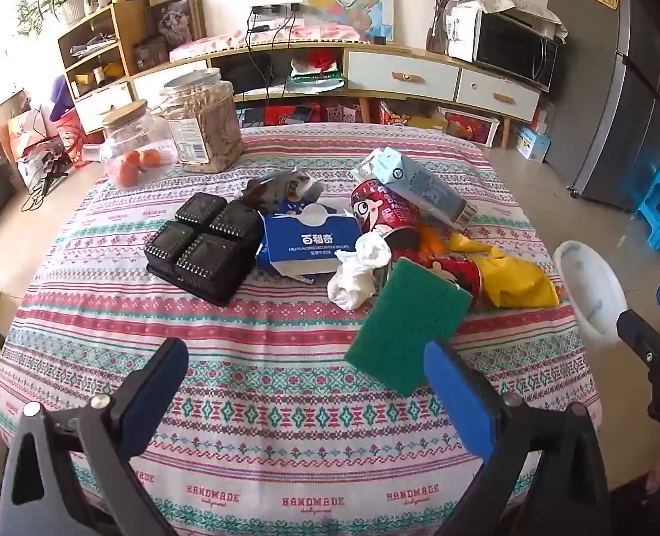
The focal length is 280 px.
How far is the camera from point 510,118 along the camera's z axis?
3.432 ft

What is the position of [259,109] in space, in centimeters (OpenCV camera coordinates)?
(-27.9, -65.4, 100.3)

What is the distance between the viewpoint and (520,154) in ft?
3.908

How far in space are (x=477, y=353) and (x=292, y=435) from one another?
6.70 inches

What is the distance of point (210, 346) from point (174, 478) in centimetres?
11.9

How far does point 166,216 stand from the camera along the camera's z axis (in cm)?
31.9

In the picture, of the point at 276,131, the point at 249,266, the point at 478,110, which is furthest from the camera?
the point at 478,110

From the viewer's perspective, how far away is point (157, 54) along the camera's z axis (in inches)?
32.18

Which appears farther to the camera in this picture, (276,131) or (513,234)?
(276,131)

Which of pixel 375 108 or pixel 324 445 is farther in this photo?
pixel 375 108

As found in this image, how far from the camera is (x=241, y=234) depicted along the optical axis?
0.832ft

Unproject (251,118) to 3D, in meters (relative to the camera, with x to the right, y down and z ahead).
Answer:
(-0.309, -0.610, 1.002)

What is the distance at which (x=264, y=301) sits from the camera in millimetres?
252

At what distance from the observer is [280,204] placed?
288 millimetres

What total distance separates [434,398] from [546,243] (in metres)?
0.916

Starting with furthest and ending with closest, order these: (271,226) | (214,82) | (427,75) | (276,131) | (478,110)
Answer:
(478,110) > (427,75) > (276,131) > (214,82) > (271,226)

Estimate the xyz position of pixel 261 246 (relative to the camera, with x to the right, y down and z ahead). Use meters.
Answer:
(-0.062, -0.019, 0.251)

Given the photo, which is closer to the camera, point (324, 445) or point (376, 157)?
point (324, 445)

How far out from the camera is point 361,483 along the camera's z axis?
0.509 feet

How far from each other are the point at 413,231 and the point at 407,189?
0.042 meters

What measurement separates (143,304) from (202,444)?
6.03 inches

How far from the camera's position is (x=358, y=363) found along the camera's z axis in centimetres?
19.8

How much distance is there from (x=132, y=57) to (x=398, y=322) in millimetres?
1391
